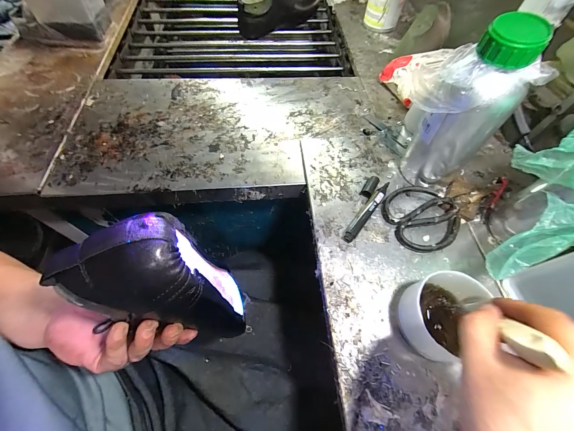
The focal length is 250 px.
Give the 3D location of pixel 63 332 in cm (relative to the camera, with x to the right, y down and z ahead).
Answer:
(-21.3, 11.1, 24.1)

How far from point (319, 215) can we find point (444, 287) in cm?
18.8

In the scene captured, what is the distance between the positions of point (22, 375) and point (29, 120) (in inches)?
18.39

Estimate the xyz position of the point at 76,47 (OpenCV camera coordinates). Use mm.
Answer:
(-505, -403, 610)

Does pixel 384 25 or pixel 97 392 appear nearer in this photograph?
pixel 97 392

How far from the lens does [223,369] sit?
391mm

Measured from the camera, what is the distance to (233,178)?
1.401 feet

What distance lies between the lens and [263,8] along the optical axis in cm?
68.6

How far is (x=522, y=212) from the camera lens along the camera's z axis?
35.8 cm

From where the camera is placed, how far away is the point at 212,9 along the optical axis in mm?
788

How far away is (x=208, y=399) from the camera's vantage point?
366 millimetres

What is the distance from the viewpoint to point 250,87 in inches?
21.92

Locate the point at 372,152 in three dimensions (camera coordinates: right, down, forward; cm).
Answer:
(15.2, -11.3, 45.5)

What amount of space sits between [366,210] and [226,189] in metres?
0.227

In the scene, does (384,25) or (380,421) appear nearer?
(380,421)

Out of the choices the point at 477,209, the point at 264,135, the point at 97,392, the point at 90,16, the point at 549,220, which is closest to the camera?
the point at 549,220

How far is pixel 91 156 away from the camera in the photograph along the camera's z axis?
1.454ft

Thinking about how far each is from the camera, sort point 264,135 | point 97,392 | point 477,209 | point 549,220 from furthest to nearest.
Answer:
point 264,135
point 477,209
point 97,392
point 549,220

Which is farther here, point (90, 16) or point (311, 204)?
point (90, 16)

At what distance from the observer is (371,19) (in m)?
0.681

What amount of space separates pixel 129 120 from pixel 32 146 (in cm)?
16.4

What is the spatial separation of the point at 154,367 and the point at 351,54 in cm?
77.2

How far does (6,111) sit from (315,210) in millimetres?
632
